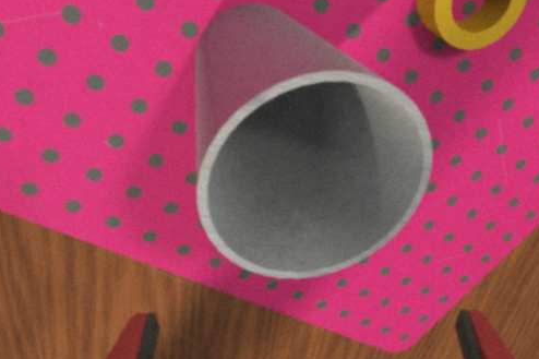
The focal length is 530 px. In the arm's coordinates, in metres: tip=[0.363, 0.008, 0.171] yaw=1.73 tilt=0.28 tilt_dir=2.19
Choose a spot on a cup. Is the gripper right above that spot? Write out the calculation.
Cup: at (299, 147)
Spot straight below the gripper: (216, 73)
Gap right in the picture ≈ 0.030 m
Gap up in the picture ≈ -0.022 m
Picture right, in the arm's axes = (cos(yaw), sin(yaw)) = (cos(1.73), sin(1.73)) = (-0.159, 0.987)
Picture up, in the arm's axes = (-sin(yaw), cos(yaw)) = (-0.987, -0.159)
Move = gap right × picture right + gap up × picture up = 0.030 × (-0.159, 0.987) + (-0.022) × (-0.987, -0.159) = (0.017, 0.033) m
Target = tip + move = (0.363, 0.008) + (0.017, 0.033) = (0.380, 0.041) m
Distance to move = √(0.017² + 0.033²) = 0.037 m
Lined up (within 0.02 m)? 0.037 ≥ 0.02, so no
